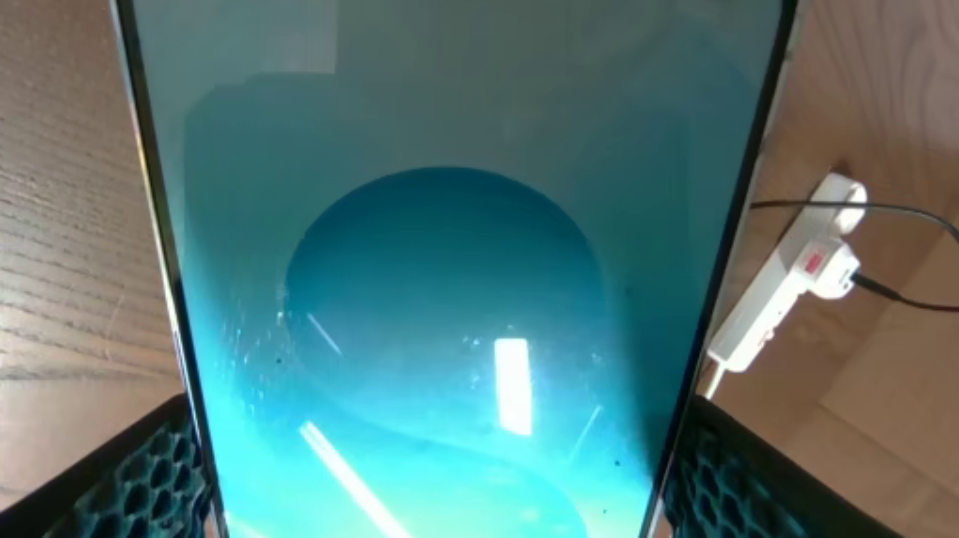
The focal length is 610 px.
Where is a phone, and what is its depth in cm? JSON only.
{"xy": [455, 94], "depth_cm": 6.8}
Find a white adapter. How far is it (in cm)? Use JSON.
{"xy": [811, 264], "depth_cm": 52.9}
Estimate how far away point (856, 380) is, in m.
0.858
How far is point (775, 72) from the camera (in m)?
0.067
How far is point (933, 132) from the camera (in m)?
0.677
